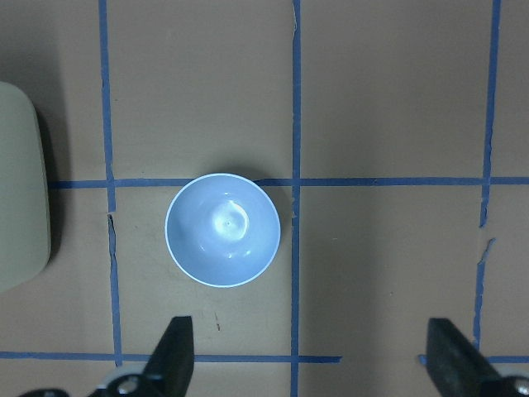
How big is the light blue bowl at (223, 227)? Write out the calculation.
True size ~ 13.7 cm
Edge pixels: (165, 230), (279, 230)
Size in pixels = 279 - 165 = 114 px
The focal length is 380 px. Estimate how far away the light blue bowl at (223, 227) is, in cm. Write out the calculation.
Distance = focal length * true size / size in pixels = 380 * 13.7 / 114 = 45.7 cm
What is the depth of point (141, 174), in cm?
50.5
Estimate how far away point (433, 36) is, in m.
0.470
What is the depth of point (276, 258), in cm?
51.2
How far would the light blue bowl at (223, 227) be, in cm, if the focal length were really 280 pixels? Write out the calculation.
Distance = focal length * true size / size in pixels = 280 * 13.7 / 114 = 33.6 cm
